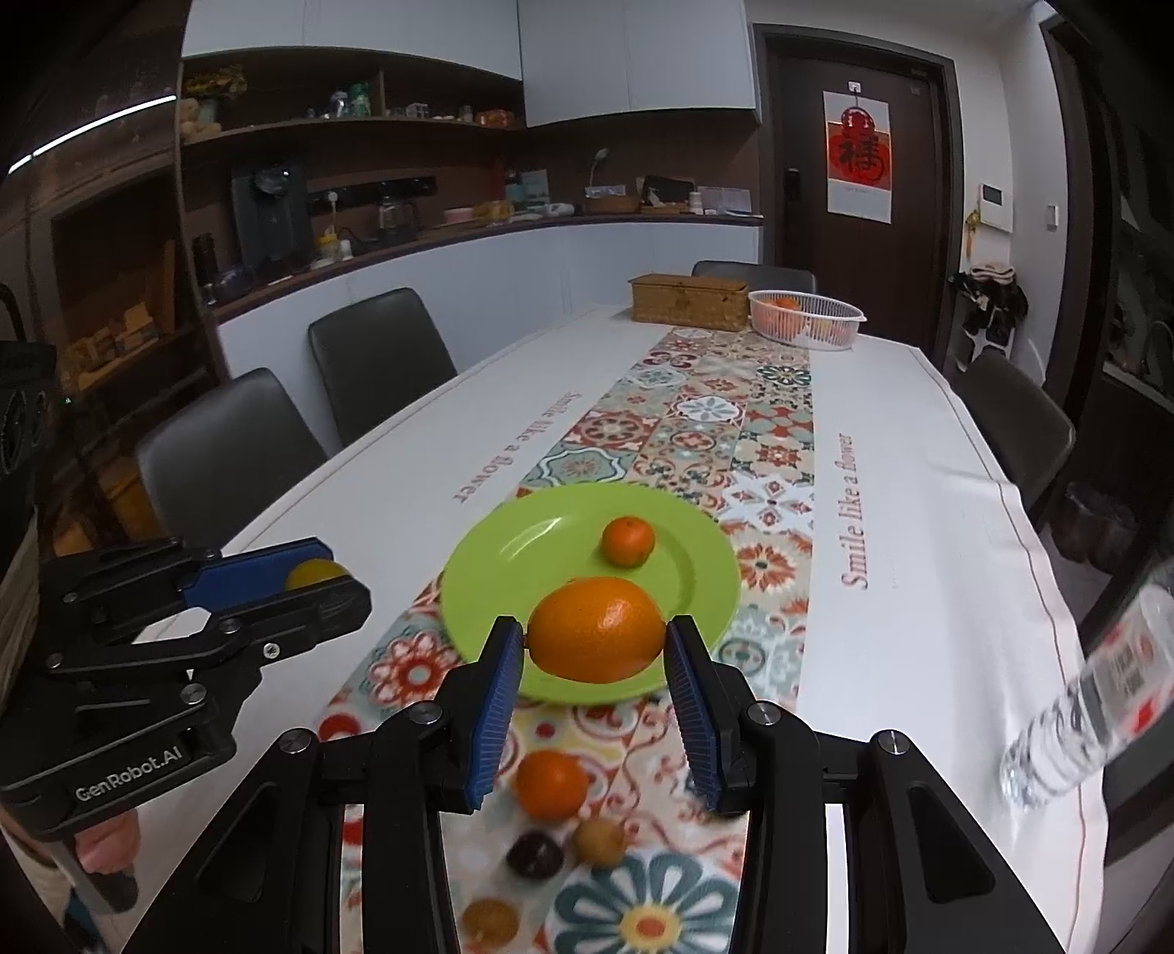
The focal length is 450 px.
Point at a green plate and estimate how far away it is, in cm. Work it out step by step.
Location: (540, 541)
Edge pixels: (442, 576), (735, 559)
Apparent size = sqrt((735 - 442)^2 + (576 - 559)^2) = 293 px
Physical size ≈ 22.2 cm
Depth = focal length * physical size / apparent size = 450 * 22.2 / 293 = 34.1 cm
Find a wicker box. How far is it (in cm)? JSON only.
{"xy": [670, 299], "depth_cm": 91.6}
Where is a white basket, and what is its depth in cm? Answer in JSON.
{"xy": [800, 319], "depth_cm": 75.4}
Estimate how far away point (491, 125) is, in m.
1.46
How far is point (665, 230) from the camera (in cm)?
163.5
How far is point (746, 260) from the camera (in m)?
1.59
